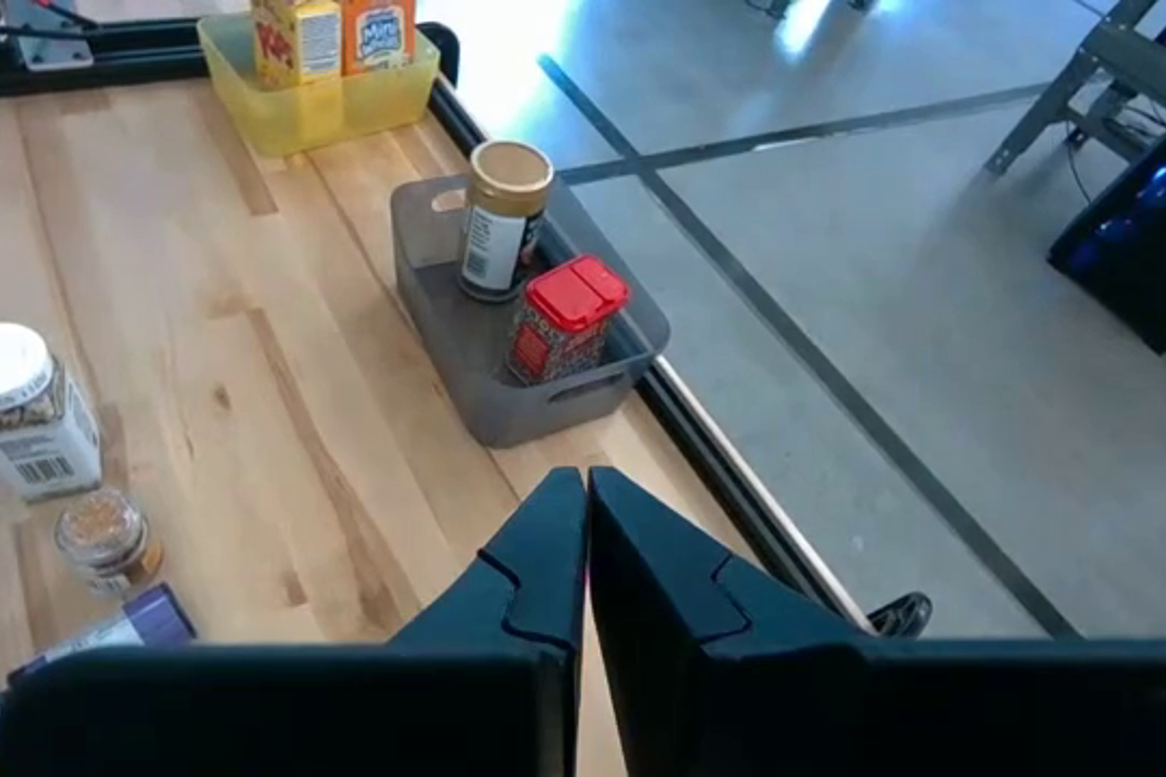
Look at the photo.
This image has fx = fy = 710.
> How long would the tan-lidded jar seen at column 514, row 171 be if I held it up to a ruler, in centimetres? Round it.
12 cm
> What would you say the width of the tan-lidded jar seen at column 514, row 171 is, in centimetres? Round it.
5 cm
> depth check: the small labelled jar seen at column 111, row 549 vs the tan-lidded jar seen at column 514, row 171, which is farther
The tan-lidded jar
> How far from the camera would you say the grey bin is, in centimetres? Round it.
45 cm
